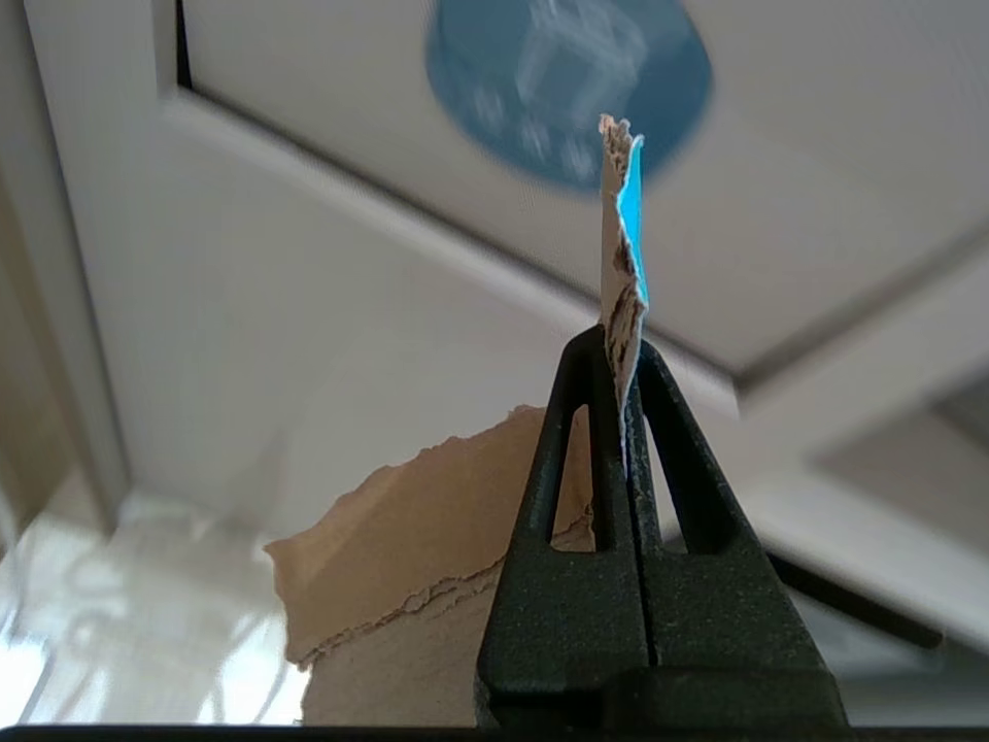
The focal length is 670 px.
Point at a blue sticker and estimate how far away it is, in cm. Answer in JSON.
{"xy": [539, 63], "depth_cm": 23.4}
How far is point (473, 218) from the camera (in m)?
0.312
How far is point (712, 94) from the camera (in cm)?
22.8
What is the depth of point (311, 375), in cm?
42.6
